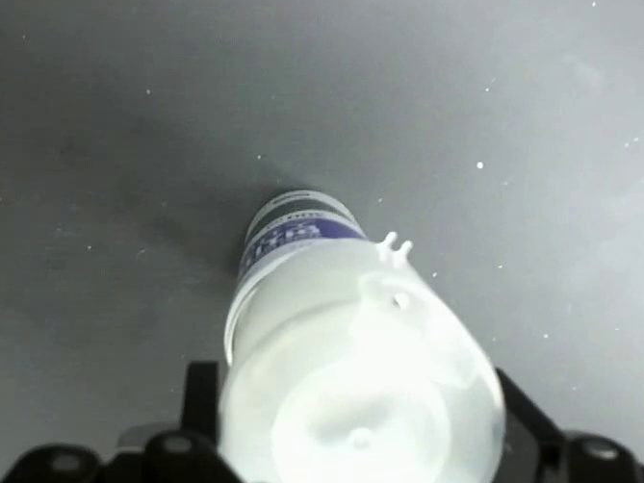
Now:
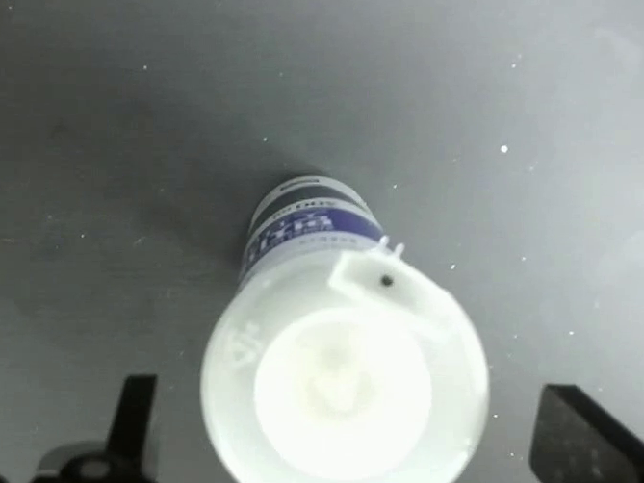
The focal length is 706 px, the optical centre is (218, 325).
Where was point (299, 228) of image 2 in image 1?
[290, 236]
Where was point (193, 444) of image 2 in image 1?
hidden
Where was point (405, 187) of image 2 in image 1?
[390, 200]
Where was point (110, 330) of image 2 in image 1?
[114, 336]
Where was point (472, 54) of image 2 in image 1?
[449, 78]
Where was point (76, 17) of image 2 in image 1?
[84, 46]
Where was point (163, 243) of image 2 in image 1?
[164, 254]
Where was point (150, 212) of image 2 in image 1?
[153, 225]
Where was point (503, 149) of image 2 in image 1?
[479, 166]
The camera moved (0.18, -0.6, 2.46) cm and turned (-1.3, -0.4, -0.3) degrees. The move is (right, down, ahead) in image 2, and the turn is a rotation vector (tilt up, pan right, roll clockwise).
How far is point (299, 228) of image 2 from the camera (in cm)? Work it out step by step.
Match in image 1: (290, 236)
Lens distortion: small
Without the rotation = (290, 236) rotated by (1.3, 0.4, 0.3) degrees = (296, 220)
Shift in y = 220 - 228 = -8 px, too small to triangulate
Estimated depth ~ 22.5 cm
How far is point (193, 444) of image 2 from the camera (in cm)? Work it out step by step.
Match in image 1: hidden, so can't triangulate
Estimated depth ~ 40.1 cm
